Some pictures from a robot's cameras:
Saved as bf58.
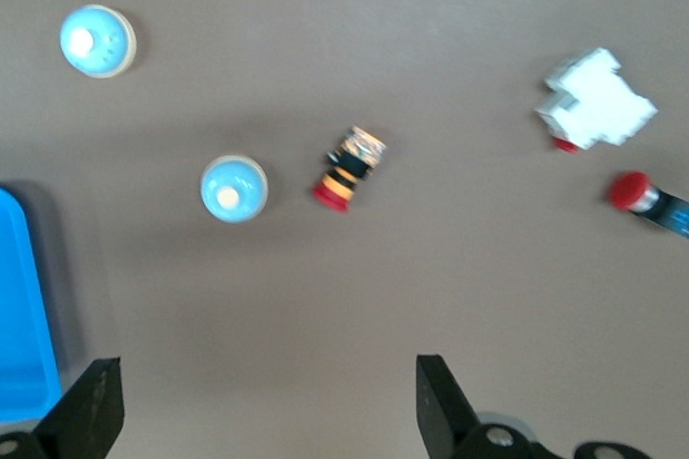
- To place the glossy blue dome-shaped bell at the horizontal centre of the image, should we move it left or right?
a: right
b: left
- a
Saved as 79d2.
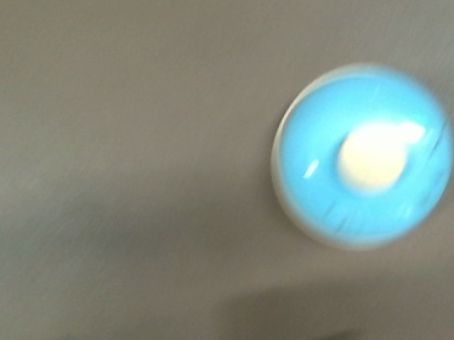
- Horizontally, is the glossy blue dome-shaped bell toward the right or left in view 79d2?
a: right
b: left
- a
